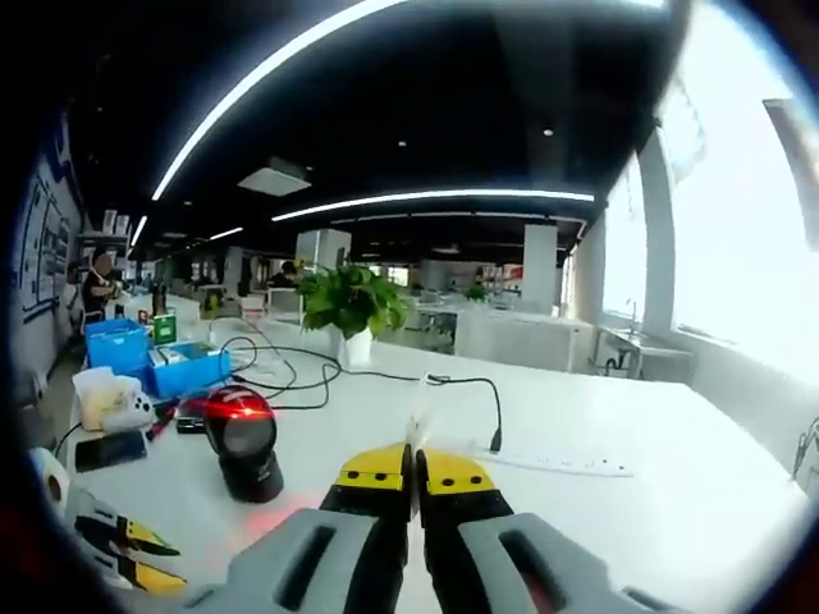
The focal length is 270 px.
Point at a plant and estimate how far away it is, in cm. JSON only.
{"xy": [348, 297], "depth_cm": 73.7}
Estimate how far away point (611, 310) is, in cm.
295.5
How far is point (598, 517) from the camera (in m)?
0.212
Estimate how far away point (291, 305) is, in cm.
273.0
